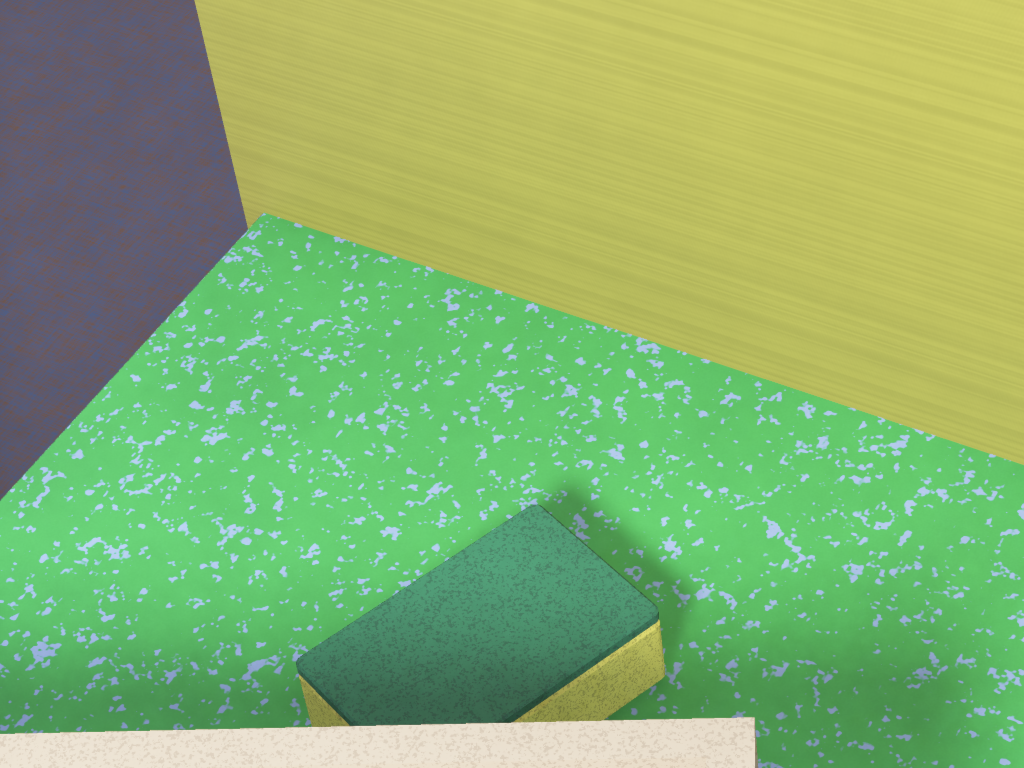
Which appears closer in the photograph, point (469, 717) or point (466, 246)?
point (469, 717)

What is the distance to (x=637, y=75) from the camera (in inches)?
41.73

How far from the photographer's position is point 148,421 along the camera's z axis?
3.815 feet

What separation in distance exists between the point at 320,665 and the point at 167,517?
0.468 ft

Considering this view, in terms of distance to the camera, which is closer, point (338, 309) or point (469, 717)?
point (469, 717)

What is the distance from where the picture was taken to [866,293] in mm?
1074

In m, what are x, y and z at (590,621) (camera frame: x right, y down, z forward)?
(0.029, 0.086, 1.009)

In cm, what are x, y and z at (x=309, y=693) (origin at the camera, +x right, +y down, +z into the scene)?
(-7.4, 11.3, 101.5)

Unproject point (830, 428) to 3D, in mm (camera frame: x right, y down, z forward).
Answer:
(128, 18, 1118)

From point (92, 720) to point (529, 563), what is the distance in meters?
0.177

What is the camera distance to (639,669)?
1021 mm

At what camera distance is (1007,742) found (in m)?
1.000

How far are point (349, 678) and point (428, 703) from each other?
0.106ft

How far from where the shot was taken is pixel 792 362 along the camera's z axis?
1125 mm

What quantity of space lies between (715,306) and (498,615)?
0.601ft

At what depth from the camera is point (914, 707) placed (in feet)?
3.331

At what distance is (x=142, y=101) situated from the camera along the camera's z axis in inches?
95.67

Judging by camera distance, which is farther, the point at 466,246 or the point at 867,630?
the point at 466,246

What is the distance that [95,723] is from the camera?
1.051 m

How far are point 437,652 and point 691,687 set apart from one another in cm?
9.9

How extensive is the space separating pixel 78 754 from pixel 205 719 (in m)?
0.228
